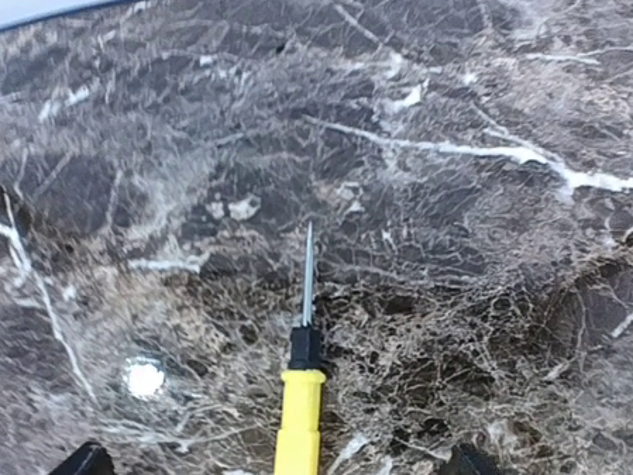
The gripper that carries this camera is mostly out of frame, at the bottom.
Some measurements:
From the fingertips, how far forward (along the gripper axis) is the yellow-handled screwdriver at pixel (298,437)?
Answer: about 6.8 cm
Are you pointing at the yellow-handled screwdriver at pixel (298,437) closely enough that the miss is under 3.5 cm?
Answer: no
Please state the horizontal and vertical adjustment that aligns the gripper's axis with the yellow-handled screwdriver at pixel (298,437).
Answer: right by 0.8 cm, down by 7.0 cm
